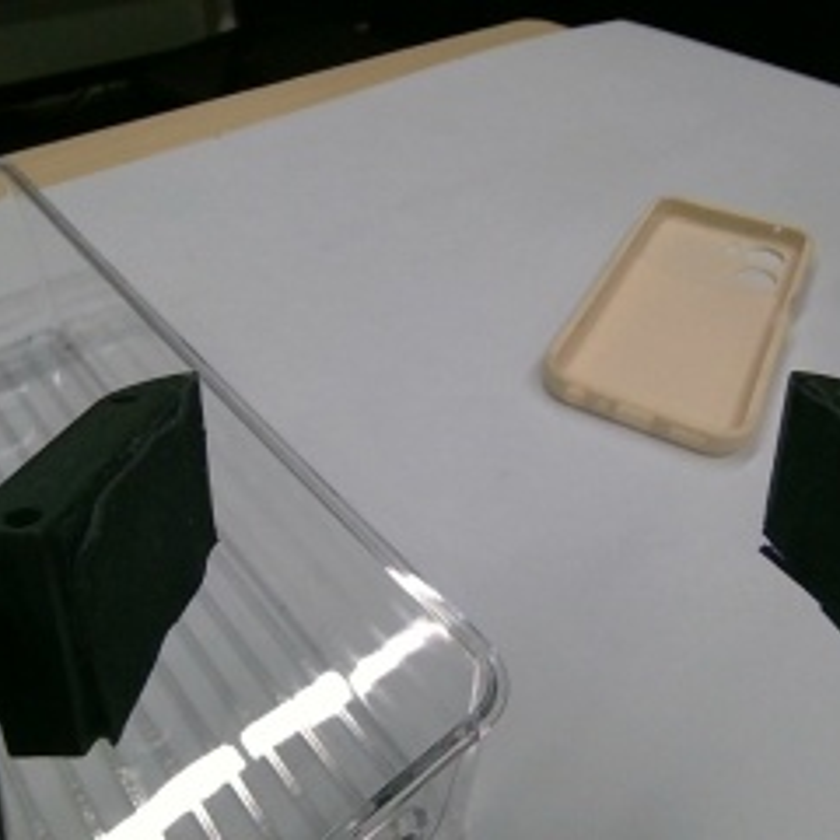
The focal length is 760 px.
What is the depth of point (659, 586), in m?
0.23
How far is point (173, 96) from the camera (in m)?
1.06
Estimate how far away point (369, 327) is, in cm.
31.9
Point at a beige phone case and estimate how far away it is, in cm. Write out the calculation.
Position in the image: (663, 355)
Opposite edges: (593, 288), (779, 350)
Apparent size = √((779 - 593)² + (350 - 288)²) = 196 px
Physical size ≈ 8.1 cm
Distance from the camera = focal length × physical size / apparent size = 760 × 8.1 / 196 = 31.4 cm
